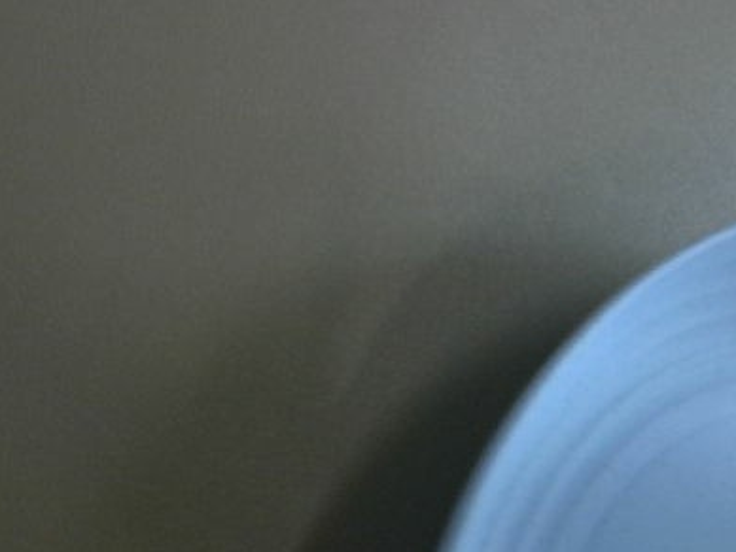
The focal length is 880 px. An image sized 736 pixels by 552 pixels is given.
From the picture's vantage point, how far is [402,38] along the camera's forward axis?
195 millimetres

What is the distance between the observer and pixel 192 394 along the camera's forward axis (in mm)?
168

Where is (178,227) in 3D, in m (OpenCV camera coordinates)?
(-0.037, -0.009, 0.171)

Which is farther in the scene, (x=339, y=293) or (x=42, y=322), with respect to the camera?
(x=339, y=293)

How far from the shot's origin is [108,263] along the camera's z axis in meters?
0.166

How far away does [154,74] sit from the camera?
0.174 meters

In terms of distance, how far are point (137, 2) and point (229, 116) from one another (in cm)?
2.8

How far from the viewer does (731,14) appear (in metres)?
0.231

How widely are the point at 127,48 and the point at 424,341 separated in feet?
0.275

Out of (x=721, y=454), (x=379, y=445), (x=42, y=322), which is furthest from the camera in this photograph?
(x=721, y=454)

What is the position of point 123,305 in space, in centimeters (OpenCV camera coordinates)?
(-4.6, 0.6, 16.6)

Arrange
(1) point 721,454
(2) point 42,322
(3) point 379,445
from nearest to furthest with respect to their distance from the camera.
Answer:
(2) point 42,322 < (3) point 379,445 < (1) point 721,454

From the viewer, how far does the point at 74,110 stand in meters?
0.167

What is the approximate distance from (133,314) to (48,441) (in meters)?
0.027

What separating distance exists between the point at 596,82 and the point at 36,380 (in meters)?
0.143

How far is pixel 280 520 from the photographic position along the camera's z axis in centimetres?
17.1

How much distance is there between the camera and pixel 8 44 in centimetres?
16.4

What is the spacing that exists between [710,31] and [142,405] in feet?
0.555

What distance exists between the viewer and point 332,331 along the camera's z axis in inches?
7.09

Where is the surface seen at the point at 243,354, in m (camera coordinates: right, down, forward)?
(-0.025, 0.015, 0.173)

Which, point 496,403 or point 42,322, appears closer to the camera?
point 42,322

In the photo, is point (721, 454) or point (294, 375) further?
point (721, 454)

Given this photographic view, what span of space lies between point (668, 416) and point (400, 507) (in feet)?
0.214
